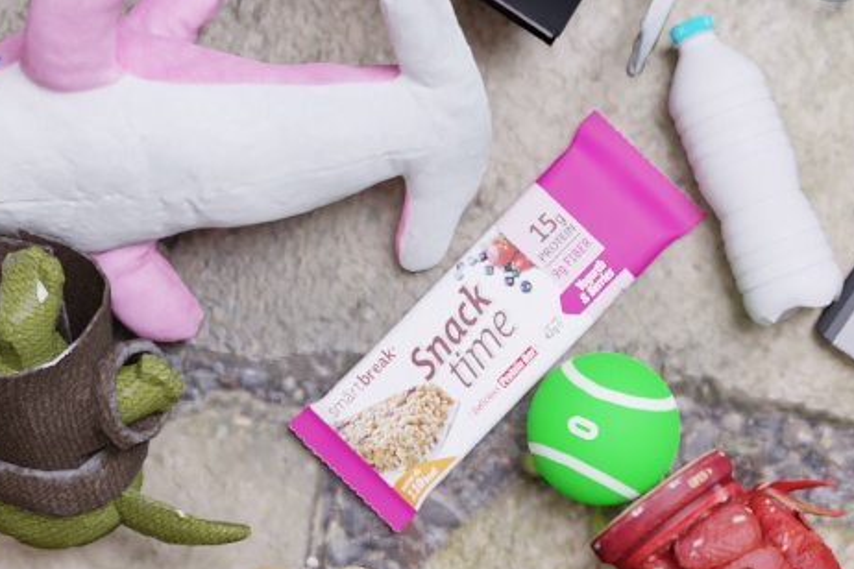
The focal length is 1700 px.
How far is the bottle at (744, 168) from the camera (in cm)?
73.8
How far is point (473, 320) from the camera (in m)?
0.74
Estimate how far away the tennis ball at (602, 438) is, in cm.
72.4
